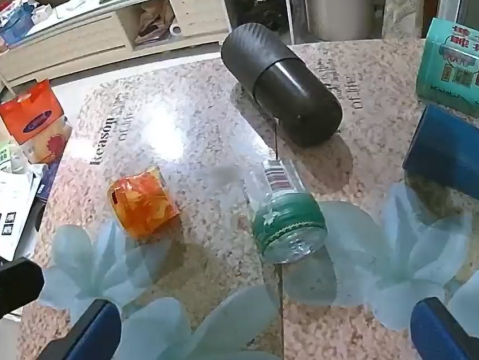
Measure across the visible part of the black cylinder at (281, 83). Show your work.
Physical size ≈ 7.1 cm
Opposite edges: (259, 104), (304, 62)
Size in pixels = √((304 − 259)² + (104 − 62)²) = 62 px
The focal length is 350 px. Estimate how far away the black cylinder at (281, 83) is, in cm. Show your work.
Depth = focal length × physical size / size in pixels = 350 × 7.1 / 62 = 40.1 cm
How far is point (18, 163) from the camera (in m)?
0.861
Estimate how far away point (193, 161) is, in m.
0.416
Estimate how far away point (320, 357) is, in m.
0.284
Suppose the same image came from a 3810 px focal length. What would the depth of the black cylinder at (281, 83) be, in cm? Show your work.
Depth = focal length × physical size / size in pixels = 3810 × 7.1 / 62 = 436.3 cm
